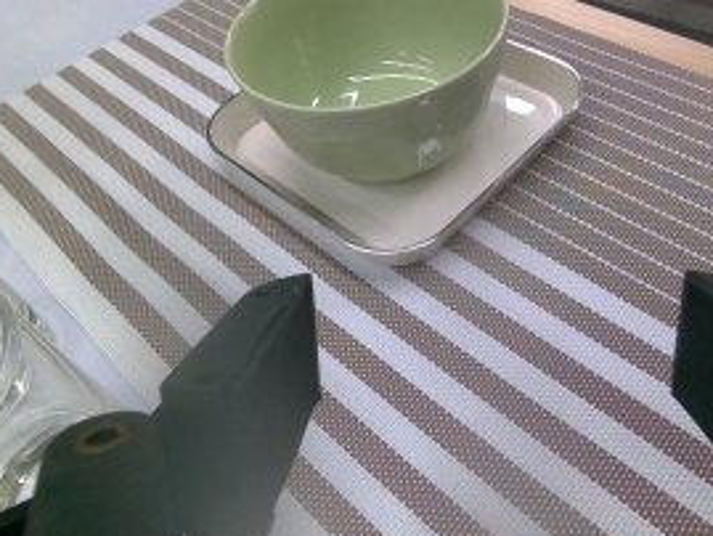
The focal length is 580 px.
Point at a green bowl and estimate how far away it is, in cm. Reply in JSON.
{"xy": [364, 43], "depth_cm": 29.4}
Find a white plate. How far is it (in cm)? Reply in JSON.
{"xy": [383, 221], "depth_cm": 26.2}
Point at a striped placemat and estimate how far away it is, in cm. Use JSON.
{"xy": [512, 470], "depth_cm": 19.5}
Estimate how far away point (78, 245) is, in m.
0.275
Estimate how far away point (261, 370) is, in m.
0.075
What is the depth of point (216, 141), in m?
0.287
